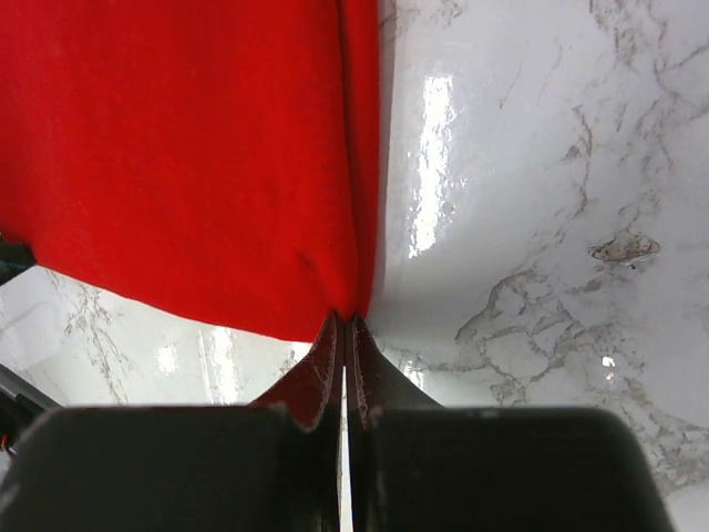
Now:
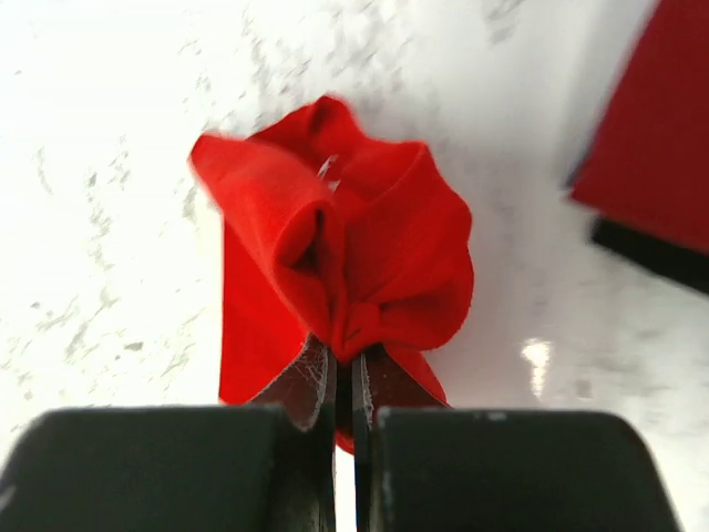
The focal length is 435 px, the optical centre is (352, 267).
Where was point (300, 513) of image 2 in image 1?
on the gripper
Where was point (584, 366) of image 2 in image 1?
out of view
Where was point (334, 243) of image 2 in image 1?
moved
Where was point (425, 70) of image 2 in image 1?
out of view
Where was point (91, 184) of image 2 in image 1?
out of view
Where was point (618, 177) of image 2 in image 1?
out of view
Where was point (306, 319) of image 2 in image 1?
moved
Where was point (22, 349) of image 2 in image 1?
out of view
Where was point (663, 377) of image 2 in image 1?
out of view
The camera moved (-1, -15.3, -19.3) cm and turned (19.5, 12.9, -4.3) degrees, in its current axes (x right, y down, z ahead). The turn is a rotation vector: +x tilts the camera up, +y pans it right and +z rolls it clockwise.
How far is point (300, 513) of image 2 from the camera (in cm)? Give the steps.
In image 1: it moves with the camera, so can't triangulate
Depth ≈ 5.3 cm
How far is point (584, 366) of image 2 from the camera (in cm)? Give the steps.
In image 1: out of view, so can't triangulate
Depth ≈ 26.4 cm
